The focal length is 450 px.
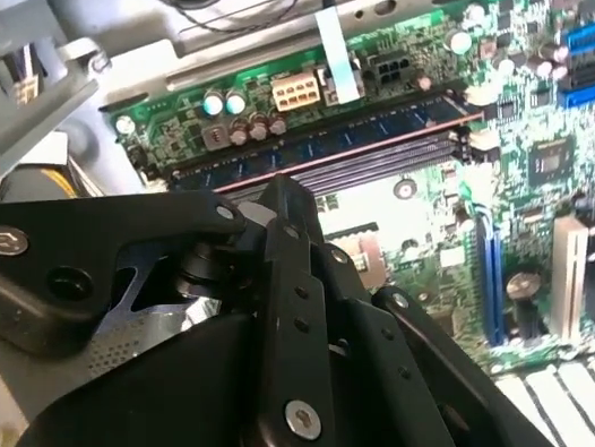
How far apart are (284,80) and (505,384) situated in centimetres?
25.4

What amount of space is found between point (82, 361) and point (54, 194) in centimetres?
18.8

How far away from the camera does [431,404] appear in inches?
3.07

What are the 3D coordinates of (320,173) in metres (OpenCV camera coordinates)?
(0.011, -0.024, 0.214)

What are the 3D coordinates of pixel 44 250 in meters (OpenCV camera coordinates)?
(-0.041, 0.004, 0.070)

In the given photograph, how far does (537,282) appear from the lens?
0.264 metres

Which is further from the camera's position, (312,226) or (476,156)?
(476,156)

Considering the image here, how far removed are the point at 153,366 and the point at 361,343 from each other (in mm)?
40

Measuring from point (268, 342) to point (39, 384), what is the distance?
3.4cm

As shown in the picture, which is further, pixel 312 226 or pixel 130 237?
pixel 312 226

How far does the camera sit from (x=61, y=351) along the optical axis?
0.065 metres

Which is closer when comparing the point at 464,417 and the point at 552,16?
the point at 464,417

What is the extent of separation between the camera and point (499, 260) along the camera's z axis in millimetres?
247

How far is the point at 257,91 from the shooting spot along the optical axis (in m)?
0.195

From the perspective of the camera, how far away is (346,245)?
245mm

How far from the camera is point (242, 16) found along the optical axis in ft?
0.631

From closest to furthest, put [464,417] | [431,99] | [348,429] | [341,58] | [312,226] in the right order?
[348,429], [464,417], [312,226], [341,58], [431,99]

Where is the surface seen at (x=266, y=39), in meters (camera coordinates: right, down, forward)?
(-0.014, -0.081, 0.194)

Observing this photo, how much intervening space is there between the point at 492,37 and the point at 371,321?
0.511 feet

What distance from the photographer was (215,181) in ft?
0.617

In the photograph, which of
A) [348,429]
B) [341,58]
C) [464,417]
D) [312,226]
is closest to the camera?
[348,429]

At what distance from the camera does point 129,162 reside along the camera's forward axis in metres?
0.208

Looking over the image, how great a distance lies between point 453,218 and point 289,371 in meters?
0.193
